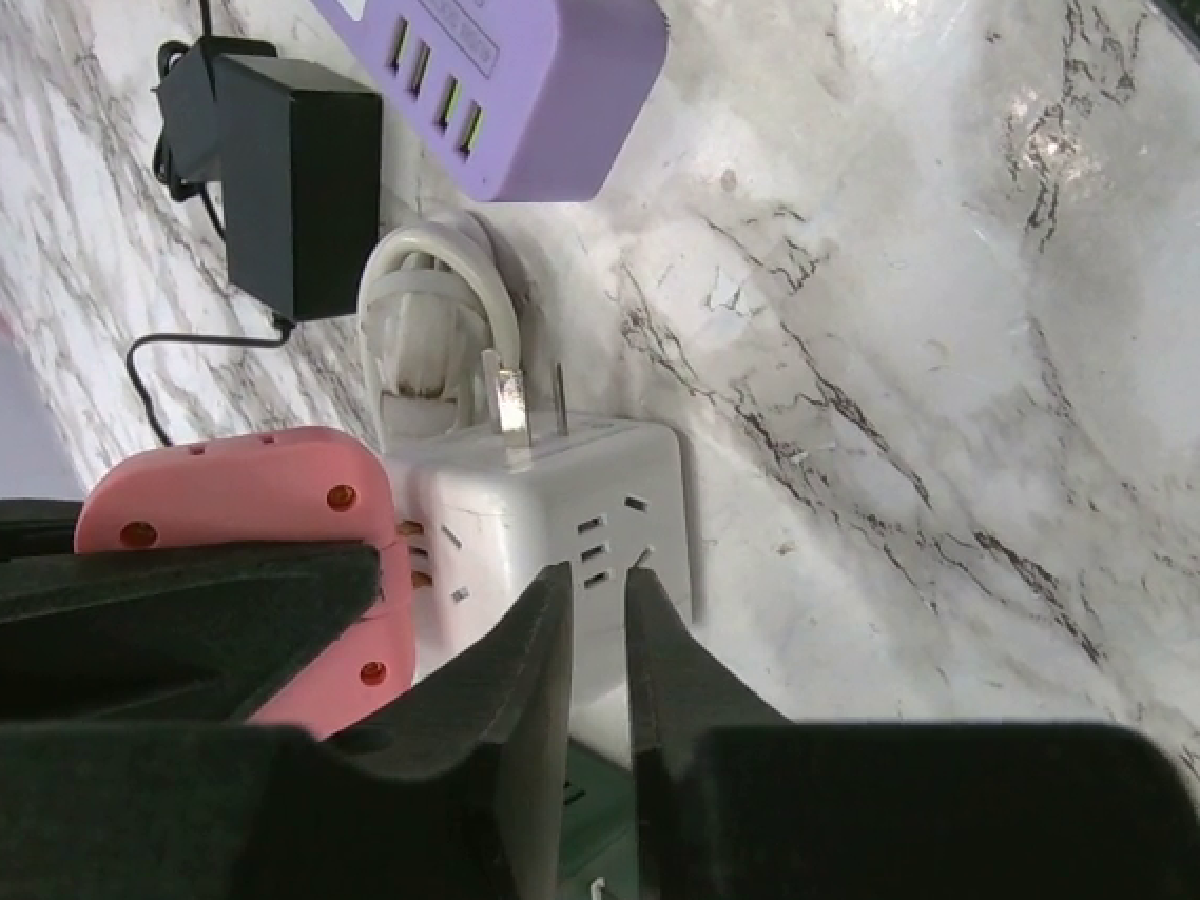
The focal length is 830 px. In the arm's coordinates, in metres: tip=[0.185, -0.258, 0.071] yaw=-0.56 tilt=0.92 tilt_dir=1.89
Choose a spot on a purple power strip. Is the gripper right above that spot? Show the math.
Purple power strip: at (519, 70)
Going straight down, the gripper lands at: (784, 506)
Gap right in the picture ≈ -0.045 m
Gap up in the picture ≈ 0.090 m
Picture right, in the arm's axes = (cos(yaw), sin(yaw)) = (cos(-0.56), sin(-0.56)) = (0.847, -0.531)
Picture up, in the arm's axes = (-sin(yaw), cos(yaw)) = (0.531, 0.847)
Move = gap right · picture right + gap up · picture up = -0.045 · (0.847, -0.531) + 0.090 · (0.531, 0.847) = (0.010, 0.100) m
New position = tip + move = (0.185, -0.258) + (0.010, 0.100) = (0.195, -0.158) m
Distance to move = √(0.010² + 0.100²) = 0.100 m
Lined up (within 0.02 m)? 0.100 ≥ 0.02, so no
